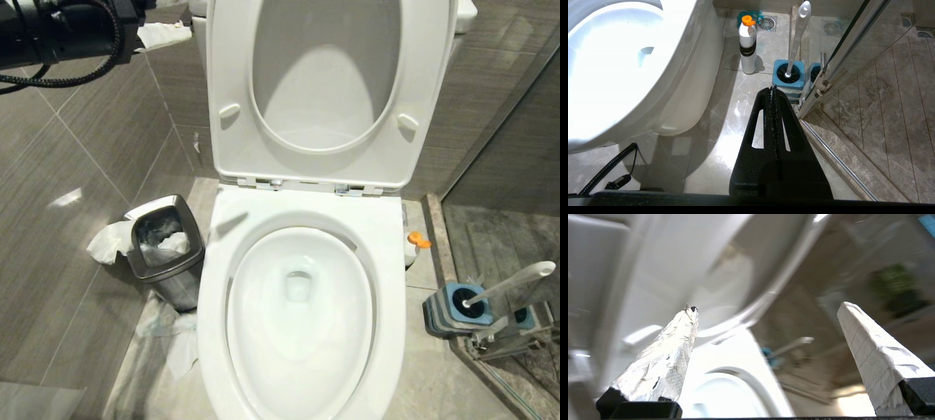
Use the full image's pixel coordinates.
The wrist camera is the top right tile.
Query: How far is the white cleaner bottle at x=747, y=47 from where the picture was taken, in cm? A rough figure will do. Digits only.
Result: 64
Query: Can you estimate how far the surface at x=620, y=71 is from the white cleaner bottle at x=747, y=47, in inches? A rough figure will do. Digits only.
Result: 16
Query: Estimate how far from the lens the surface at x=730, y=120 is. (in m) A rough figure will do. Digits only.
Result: 0.72
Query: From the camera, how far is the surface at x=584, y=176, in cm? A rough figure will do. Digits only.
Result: 66
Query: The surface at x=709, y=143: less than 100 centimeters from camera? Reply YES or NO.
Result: YES.
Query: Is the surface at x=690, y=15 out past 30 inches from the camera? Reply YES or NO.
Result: NO.
